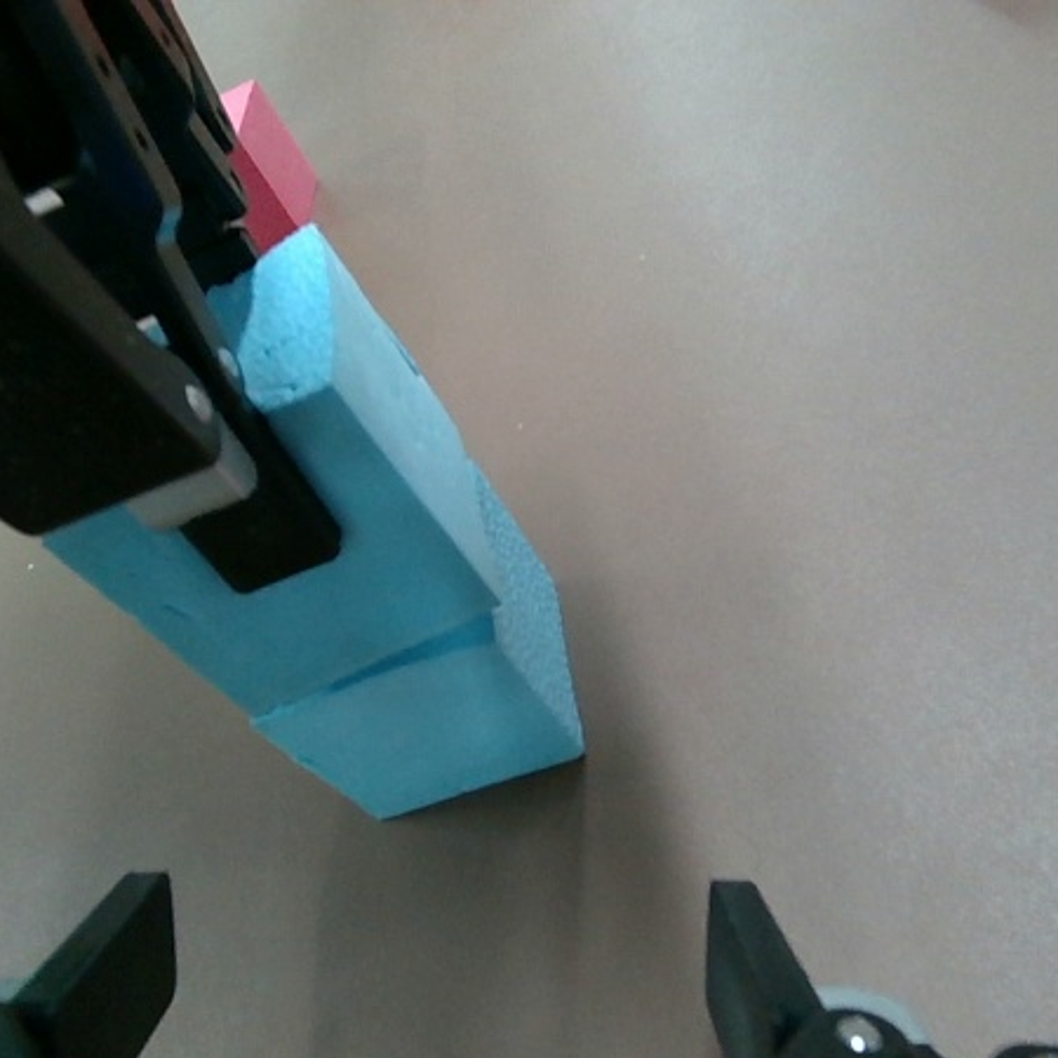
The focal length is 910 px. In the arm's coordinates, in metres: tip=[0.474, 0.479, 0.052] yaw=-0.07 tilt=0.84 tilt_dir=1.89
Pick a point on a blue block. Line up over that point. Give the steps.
Blue block: at (426, 628)
Spot straight below the gripper: (561, 970)
Gap right in the picture ≈ 0.000 m
Gap up in the picture ≈ 0.050 m
Picture right, in the arm's axes = (cos(yaw), sin(yaw)) = (cos(-0.07), sin(-0.07)) = (0.998, -0.070)
Picture up, in the arm's axes = (-sin(yaw), cos(yaw)) = (0.070, 0.998)
Move = gap right × picture right + gap up × picture up = 0.000 × (0.998, -0.070) + 0.050 × (0.070, 0.998) = (0.004, 0.050) m
New position = tip + move = (0.474, 0.479) + (0.004, 0.050) = (0.478, 0.529) m
Length of the move = √(0.004² + 0.050²) = 0.050 m
Already lined up (within 0.02 m)? 0.050 ≥ 0.02, so no
